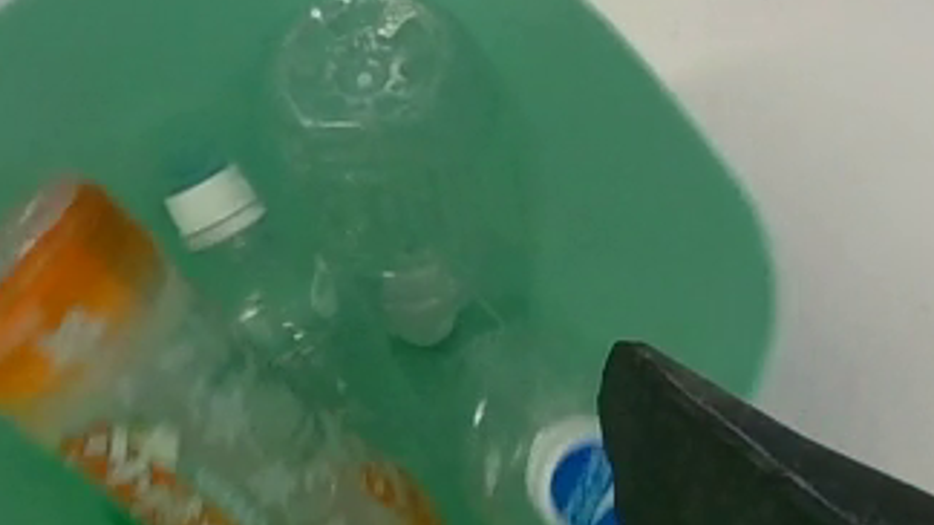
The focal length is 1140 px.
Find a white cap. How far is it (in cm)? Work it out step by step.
Position in the image: (217, 209)
Endpoints: (180, 228), (253, 187)
Size in pixels = √((253 − 180)² + (228 − 187)²) = 84 px
Real size ≈ 2.8 cm
Depth = focal length × real size ÷ size in pixels = 1140 × 2.8 ÷ 84 = 38.0 cm
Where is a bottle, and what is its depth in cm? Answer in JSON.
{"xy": [165, 431], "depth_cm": 30.6}
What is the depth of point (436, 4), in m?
0.327
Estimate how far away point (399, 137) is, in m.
0.347
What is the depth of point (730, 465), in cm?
10.1
